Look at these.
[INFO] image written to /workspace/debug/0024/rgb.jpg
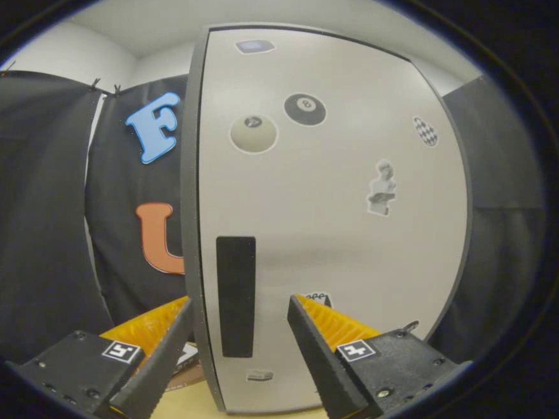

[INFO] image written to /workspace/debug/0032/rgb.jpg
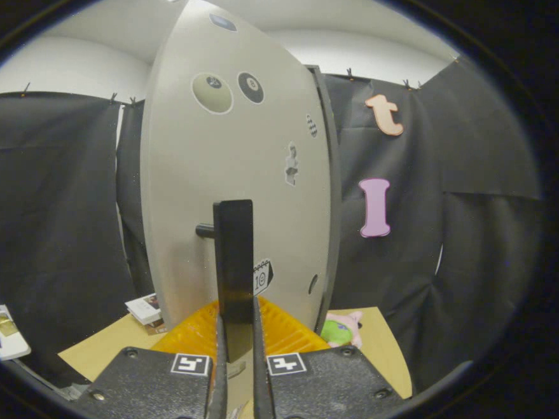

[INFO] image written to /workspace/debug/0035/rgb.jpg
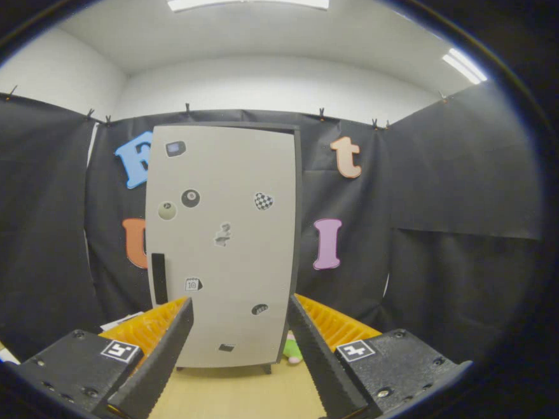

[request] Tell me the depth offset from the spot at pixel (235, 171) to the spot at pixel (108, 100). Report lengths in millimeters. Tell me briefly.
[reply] 452 millimetres farther.
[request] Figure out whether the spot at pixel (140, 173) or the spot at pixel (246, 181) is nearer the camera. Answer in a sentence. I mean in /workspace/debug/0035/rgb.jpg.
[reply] The spot at pixel (246, 181) is the nearer one.
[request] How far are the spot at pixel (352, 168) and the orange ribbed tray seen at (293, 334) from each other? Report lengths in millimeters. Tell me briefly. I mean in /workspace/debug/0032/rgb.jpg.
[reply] roughly 927 millimetres
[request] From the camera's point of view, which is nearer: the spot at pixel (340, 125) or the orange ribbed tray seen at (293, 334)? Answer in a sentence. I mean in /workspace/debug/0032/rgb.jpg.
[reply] I'd say the orange ribbed tray seen at (293, 334).
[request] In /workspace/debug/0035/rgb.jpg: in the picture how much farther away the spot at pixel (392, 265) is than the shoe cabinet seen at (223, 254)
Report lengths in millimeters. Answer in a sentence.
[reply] It's 652 millimetres deeper.
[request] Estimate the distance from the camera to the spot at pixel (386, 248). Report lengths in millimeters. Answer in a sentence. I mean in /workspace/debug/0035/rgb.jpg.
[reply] The depth is 1103 millimetres.
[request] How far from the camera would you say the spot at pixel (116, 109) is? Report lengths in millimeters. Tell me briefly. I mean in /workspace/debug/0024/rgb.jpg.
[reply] Roughly 707 millimetres.
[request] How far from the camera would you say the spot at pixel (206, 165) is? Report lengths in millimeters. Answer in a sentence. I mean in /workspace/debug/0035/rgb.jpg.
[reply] The depth is 413 millimetres.
